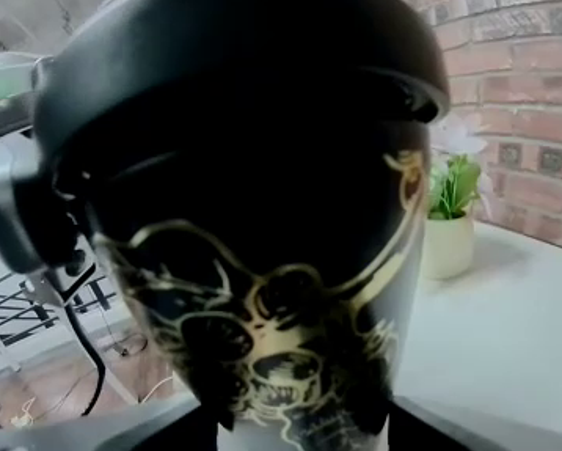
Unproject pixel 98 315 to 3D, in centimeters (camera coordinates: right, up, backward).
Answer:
(-172.2, -73.5, -181.8)

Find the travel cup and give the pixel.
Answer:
(286,294)

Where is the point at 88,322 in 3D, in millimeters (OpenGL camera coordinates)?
(-1782, -782, -1734)

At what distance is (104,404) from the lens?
3.265 feet

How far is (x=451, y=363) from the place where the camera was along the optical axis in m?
0.148

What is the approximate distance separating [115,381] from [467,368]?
1.388 metres

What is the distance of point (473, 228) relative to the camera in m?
0.265

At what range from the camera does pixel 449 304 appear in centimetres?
21.8

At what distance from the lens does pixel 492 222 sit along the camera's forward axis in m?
0.397

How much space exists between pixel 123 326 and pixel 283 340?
7.729 ft

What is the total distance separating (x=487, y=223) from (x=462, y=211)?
0.257 meters

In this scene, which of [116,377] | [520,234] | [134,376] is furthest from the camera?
[134,376]

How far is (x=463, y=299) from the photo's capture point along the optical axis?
0.219m

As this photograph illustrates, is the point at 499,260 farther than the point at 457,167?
Yes

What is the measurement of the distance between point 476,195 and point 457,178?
3.1cm

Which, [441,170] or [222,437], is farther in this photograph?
[441,170]

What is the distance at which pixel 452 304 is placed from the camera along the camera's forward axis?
0.217 metres

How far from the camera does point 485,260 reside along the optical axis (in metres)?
0.284
